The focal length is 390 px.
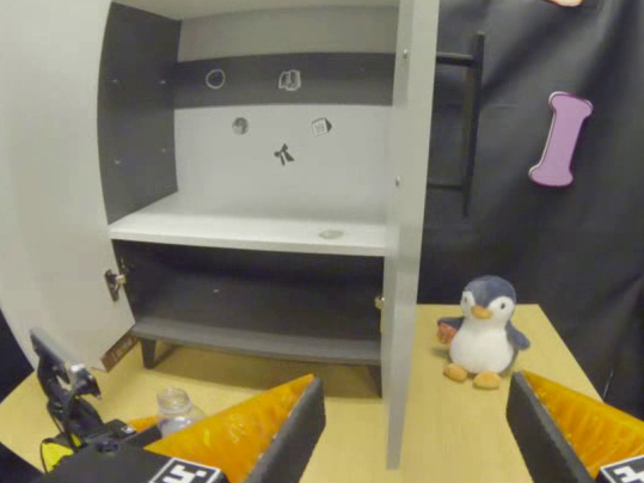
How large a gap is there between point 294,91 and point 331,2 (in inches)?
8.34

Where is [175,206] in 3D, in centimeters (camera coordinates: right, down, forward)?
(-29.7, -7.6, 71.9)

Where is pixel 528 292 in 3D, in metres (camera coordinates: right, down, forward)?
(0.597, 0.176, 0.987)

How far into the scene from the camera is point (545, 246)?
92.8 cm

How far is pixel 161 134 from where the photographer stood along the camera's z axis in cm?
71.1

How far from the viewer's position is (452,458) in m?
0.498

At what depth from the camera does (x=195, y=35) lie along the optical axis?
0.666 meters

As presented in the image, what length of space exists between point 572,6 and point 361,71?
2.275 feet

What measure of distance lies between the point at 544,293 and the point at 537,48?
31.64 inches

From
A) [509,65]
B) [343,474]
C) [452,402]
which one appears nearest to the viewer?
[343,474]

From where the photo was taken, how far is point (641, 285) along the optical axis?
0.855m

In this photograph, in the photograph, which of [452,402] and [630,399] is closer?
[452,402]

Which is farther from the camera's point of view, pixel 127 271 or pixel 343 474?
pixel 127 271

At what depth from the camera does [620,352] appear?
0.934 metres

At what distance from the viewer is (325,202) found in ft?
2.453

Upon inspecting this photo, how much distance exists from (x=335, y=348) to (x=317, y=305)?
0.147 m

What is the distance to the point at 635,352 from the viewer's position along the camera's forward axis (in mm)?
862

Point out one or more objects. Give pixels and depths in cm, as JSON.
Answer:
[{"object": "plush penguin", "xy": [484, 332], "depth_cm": 67.5}]
